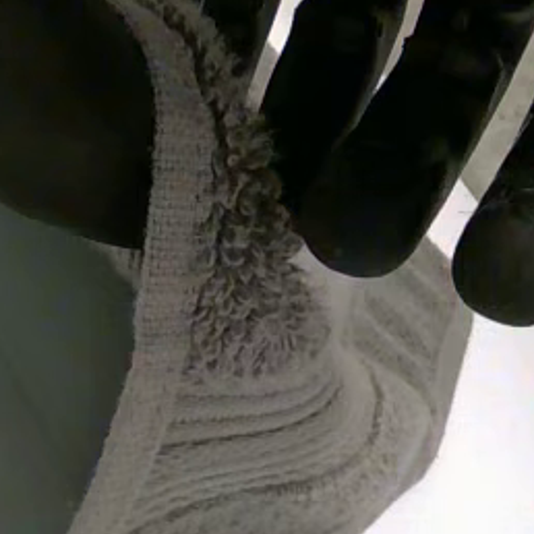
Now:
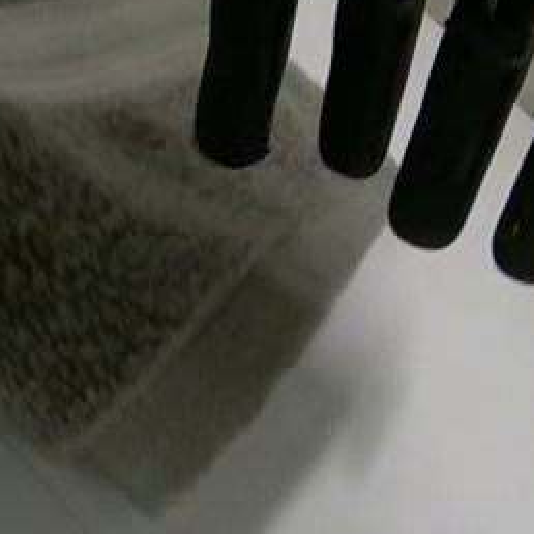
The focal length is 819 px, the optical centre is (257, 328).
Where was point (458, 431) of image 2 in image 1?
out of view
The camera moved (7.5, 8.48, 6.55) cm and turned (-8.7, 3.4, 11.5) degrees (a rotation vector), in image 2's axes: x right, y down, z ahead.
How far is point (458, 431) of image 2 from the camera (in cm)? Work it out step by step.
In image 1: out of view, so can't triangulate
Estimated depth ≈ 22.1 cm
